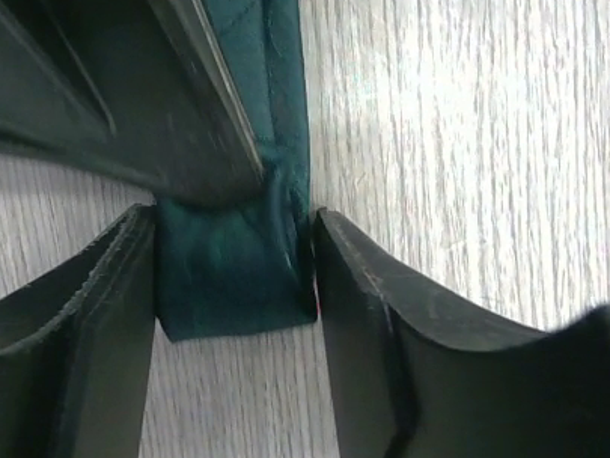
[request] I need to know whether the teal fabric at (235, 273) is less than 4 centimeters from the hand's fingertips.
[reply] Yes.
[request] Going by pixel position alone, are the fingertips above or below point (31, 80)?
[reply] Below.
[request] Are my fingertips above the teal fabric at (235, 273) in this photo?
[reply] Yes.
